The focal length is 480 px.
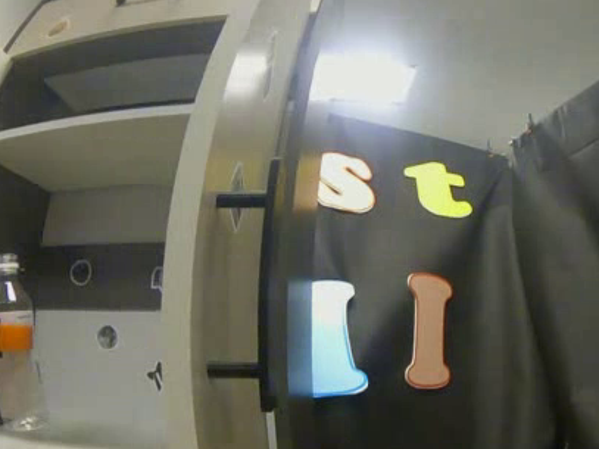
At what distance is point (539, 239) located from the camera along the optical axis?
1.210m

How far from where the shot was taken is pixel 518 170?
1.435 meters

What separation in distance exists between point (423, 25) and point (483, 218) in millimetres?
1117

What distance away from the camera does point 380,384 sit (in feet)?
3.256

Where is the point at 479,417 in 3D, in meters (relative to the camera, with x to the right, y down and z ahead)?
(0.434, 0.550, 1.021)

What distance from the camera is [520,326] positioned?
1142 mm

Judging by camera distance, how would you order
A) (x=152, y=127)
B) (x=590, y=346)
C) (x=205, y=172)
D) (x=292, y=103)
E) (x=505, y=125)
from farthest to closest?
(x=505, y=125), (x=590, y=346), (x=152, y=127), (x=292, y=103), (x=205, y=172)

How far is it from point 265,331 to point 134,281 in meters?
0.610

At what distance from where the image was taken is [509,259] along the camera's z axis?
1.290 meters

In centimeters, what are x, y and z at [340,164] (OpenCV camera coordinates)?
(10.4, -18.5, 127.6)

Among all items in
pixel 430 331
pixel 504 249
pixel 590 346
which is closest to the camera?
pixel 590 346

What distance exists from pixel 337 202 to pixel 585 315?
2.296ft

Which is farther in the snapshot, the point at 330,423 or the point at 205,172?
the point at 330,423

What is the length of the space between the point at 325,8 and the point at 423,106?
119.3 centimetres

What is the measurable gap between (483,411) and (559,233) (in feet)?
1.935

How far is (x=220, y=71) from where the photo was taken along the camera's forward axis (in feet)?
0.811

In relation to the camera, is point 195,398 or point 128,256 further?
point 128,256

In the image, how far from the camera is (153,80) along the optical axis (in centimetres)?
74.7

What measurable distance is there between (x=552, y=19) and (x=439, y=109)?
0.771 m

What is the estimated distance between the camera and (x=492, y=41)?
69.28 inches

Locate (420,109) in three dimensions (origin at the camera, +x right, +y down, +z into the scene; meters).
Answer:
(0.403, -0.484, 1.641)

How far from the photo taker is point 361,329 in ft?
3.414

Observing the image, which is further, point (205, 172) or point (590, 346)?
point (590, 346)
